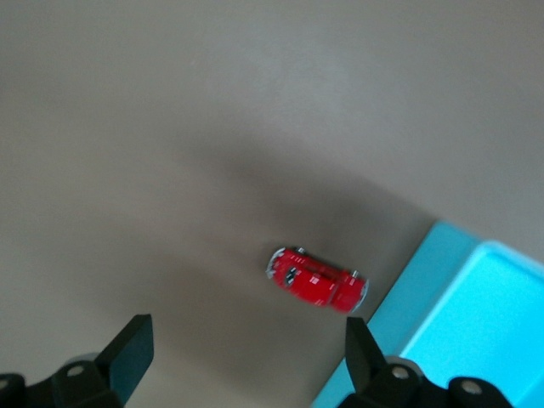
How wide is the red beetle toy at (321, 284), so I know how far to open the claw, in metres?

I'd say 0.048 m.

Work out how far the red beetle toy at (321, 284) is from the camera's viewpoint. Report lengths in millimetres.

The depth is 351 mm.

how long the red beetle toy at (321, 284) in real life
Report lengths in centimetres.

11.5 cm, roughly.

